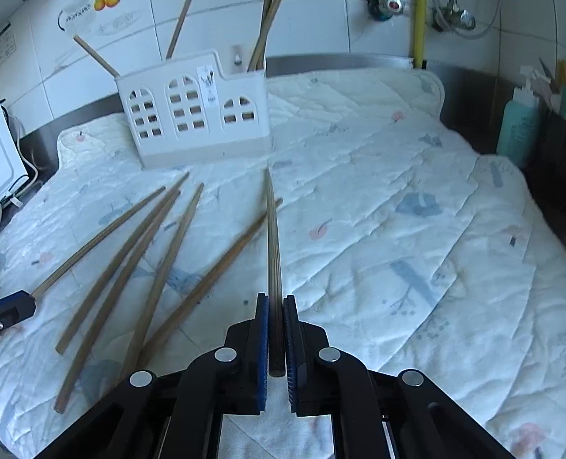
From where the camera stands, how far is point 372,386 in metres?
0.064

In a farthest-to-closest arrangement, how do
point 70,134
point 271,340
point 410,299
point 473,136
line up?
point 70,134 > point 473,136 > point 410,299 > point 271,340

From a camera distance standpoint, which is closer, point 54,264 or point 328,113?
point 54,264

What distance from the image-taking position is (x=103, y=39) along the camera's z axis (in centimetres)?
34.2

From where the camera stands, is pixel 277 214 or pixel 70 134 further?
pixel 70 134

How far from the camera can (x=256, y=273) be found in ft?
0.599

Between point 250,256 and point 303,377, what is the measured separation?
12.9cm

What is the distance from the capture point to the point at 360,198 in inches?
9.44

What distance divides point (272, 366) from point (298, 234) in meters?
0.119

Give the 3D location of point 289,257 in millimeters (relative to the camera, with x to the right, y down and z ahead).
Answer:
(5, 20, 192)

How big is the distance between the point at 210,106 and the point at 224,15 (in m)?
0.221

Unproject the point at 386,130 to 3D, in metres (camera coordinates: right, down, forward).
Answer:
(0.158, -0.150, 0.374)

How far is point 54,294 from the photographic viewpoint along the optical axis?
176 millimetres

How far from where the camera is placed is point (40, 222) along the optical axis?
27.8 cm

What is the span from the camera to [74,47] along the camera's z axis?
1.107 ft

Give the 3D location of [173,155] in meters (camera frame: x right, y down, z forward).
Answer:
(-0.144, -0.099, 0.332)

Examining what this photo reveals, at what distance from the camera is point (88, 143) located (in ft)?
1.451

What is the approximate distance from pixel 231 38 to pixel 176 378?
1.582 feet

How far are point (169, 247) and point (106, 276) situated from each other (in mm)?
62

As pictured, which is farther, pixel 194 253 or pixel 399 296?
pixel 194 253

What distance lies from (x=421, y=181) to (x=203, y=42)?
1.343 feet

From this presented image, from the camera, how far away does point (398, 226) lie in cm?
20.4

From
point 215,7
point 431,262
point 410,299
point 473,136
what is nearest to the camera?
point 410,299
